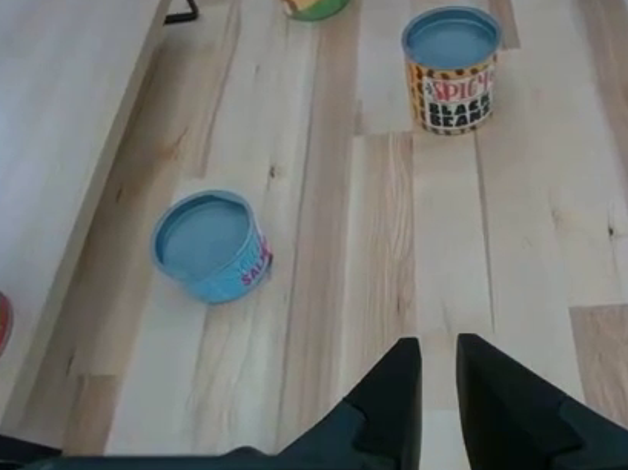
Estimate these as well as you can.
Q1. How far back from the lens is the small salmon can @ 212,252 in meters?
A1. 0.306 metres

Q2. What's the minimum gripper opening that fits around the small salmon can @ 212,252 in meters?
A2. 0.062 metres

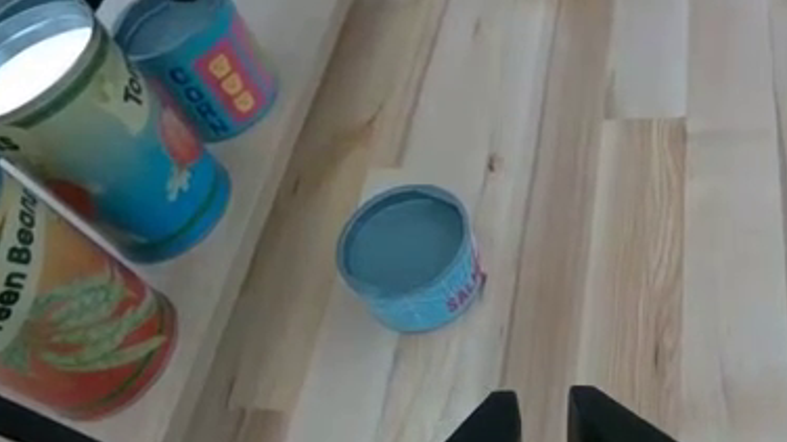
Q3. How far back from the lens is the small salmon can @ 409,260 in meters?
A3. 0.324 metres

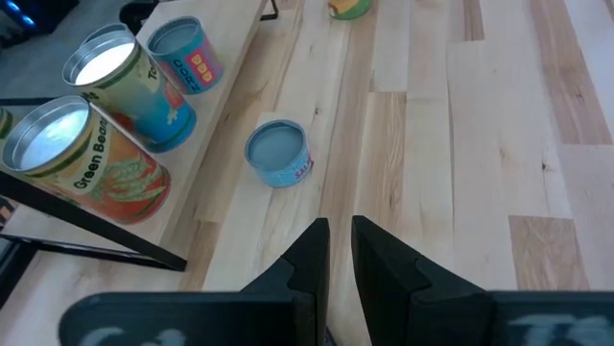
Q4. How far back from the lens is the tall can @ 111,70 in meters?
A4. 0.252 metres

